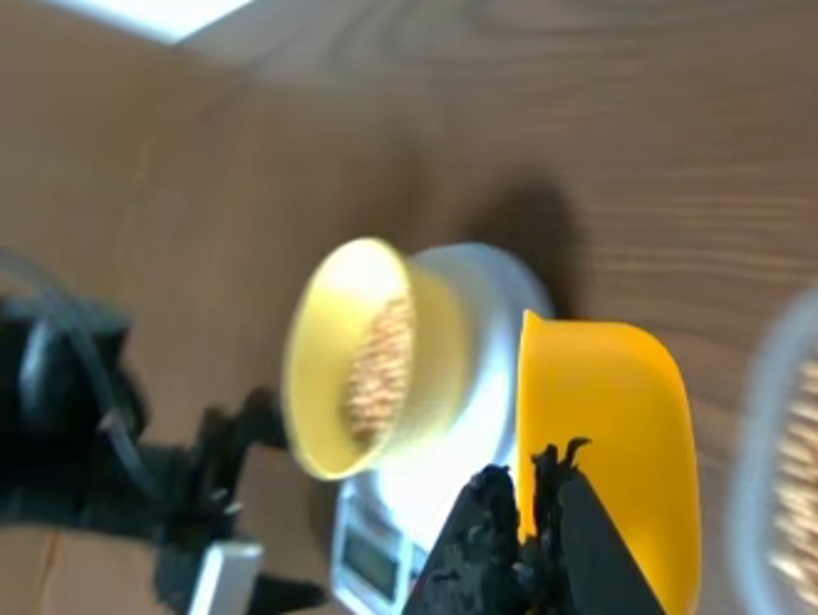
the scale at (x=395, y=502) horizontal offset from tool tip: 2.3 inches to the left.
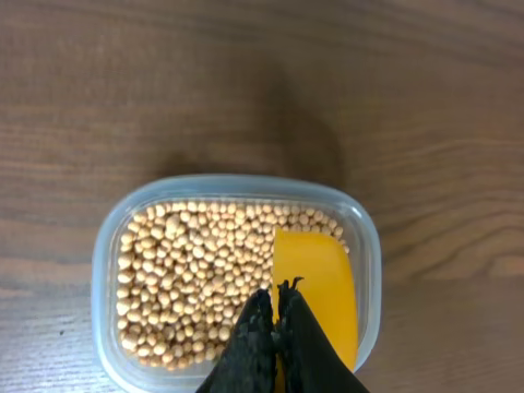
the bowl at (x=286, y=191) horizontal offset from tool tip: 0.5 inches to the right.
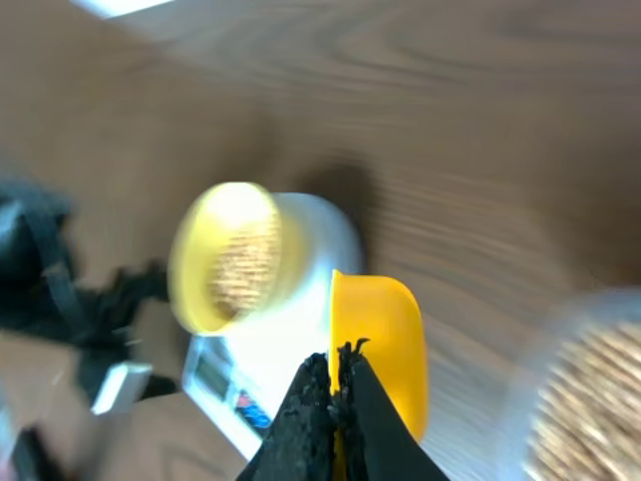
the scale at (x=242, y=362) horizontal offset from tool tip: 2.8 inches to the left.
